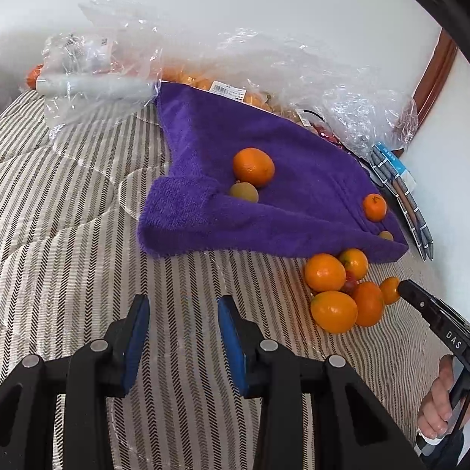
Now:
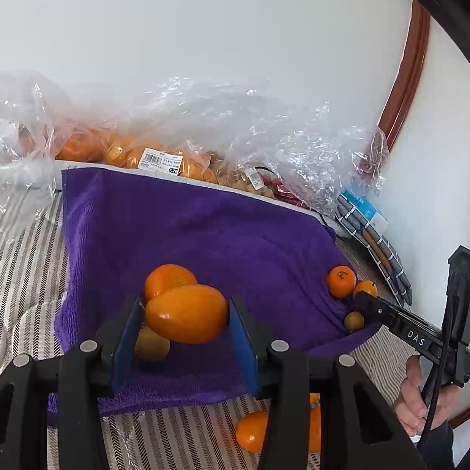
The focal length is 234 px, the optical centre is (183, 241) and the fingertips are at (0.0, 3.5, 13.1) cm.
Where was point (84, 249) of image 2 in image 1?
[190, 126]
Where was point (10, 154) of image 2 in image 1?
[108, 66]
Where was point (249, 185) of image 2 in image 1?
[299, 121]
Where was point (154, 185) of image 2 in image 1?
[230, 103]
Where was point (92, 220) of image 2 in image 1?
[193, 112]
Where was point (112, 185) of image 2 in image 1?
[198, 97]
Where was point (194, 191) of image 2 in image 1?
[260, 114]
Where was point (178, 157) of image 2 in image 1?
[242, 90]
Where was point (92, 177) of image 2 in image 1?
[181, 91]
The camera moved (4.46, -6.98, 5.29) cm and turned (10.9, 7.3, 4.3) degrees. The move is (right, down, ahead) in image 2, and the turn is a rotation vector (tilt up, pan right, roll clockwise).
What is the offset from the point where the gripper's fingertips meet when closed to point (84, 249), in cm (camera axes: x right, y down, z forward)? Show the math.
In image 1: (190, 126)
Lens distortion: too large to triangulate
Depth ≈ 15.2 cm
Right of the camera ≈ -6.8 cm
Down from the camera ≈ 0.5 cm
Offset = (right, down, depth) − fingertips = (-6.8, 0.5, 15.2) − (0.0, 3.5, 13.1) = (-6.8, -3.0, 2.1) cm
Between the fingers? no
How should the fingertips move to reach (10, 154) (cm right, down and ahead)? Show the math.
In image 1: (108, 66)
Lens distortion: too large to triangulate
Depth ≈ 17.1 cm
Right of the camera ≈ -17.0 cm
Down from the camera ≈ -8.6 cm
Offset = (right, down, depth) − fingertips = (-17.0, -8.6, 17.1) − (0.0, 3.5, 13.1) = (-17.0, -12.1, 4.0) cm
Between the fingers? no
